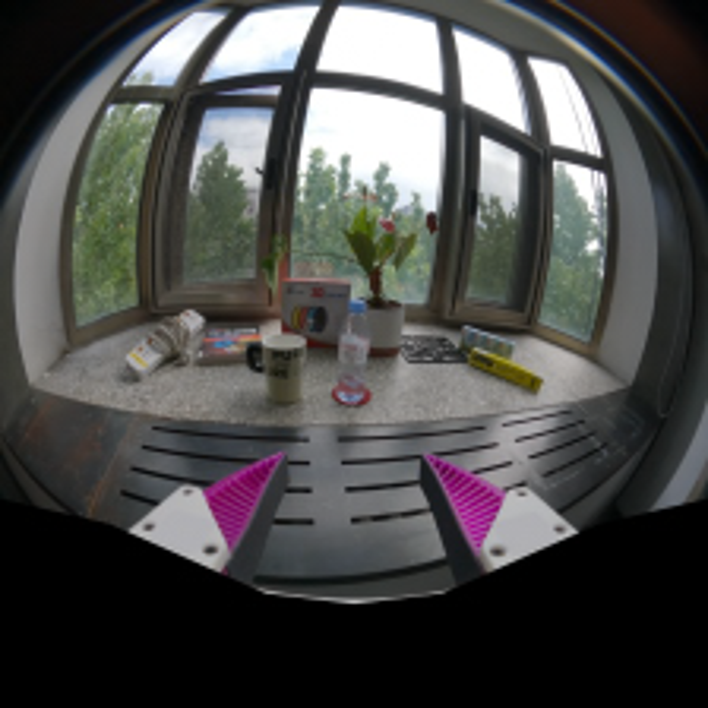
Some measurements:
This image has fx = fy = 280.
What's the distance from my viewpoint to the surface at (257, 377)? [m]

0.664 m

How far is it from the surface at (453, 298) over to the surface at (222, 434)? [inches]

41.9 in

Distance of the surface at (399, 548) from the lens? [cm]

28.8 cm

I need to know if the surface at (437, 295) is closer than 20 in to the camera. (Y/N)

N

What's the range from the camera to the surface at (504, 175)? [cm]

101.1 cm

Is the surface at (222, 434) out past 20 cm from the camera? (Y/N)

Y

